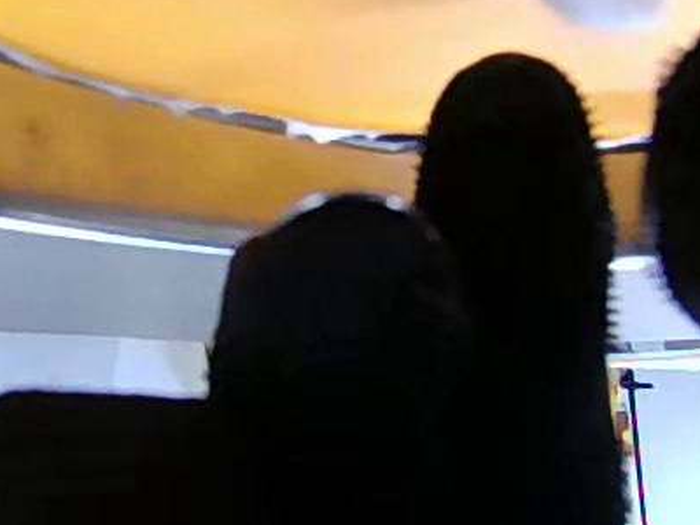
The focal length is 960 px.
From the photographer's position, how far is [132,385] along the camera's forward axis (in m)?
0.626

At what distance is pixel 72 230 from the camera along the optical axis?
0.114 m

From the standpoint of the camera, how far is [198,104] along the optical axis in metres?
0.126

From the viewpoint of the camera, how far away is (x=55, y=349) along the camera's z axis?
1.824ft

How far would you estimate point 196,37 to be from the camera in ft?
0.349
